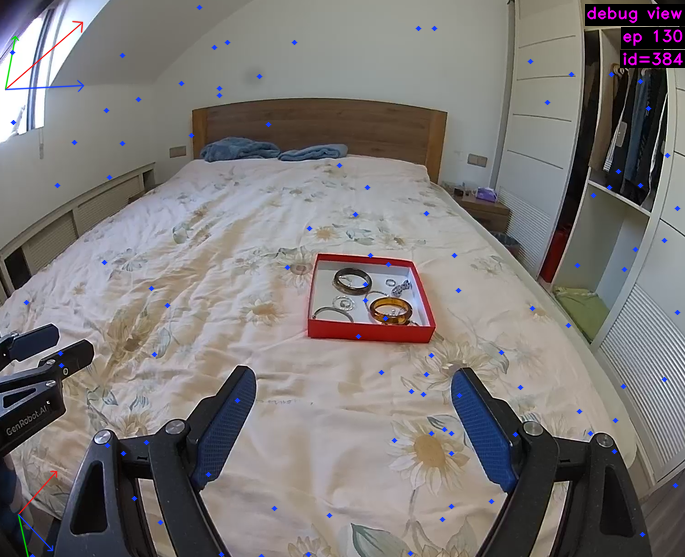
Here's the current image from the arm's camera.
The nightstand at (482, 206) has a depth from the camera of 170 centimeters.
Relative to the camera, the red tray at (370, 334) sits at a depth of 44 centimeters.
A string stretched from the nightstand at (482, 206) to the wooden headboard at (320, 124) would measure 125 centimeters.
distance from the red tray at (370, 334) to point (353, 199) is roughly 80 centimeters
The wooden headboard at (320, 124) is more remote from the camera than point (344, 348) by 134 centimeters.
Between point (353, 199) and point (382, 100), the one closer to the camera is point (353, 199).
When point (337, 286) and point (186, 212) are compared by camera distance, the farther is point (186, 212).
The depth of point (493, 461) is 6 centimeters.
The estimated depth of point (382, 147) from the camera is 183 centimeters.
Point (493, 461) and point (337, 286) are 50 centimeters apart.
